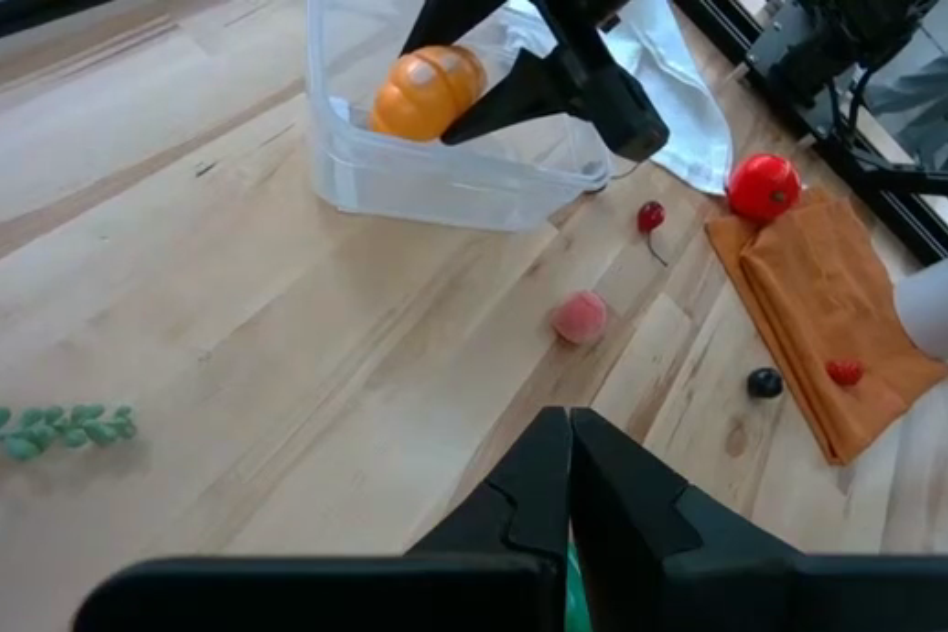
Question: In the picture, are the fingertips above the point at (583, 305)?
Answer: No.

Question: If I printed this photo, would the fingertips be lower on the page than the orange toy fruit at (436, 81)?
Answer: Yes.

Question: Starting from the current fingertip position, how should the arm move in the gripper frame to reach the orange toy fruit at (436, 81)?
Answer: Left 2.2 inches, up 2.9 inches, forward 9.2 inches.

